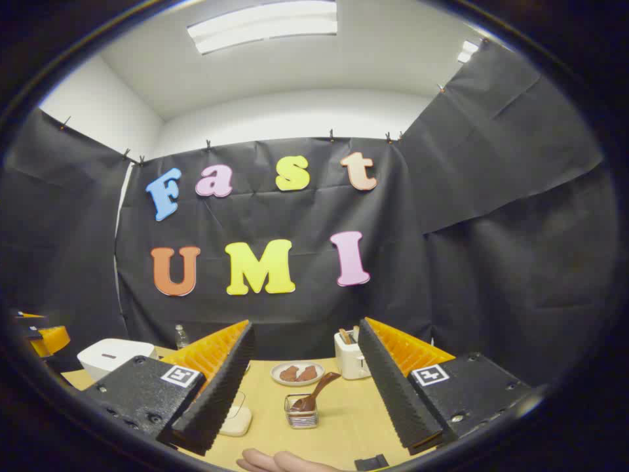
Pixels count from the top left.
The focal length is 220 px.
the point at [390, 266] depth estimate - 1.05 meters
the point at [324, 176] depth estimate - 1.24 meters
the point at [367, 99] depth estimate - 2.01 meters
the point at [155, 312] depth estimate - 0.87 meters
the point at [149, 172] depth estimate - 1.10 meters
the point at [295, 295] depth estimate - 1.01 meters
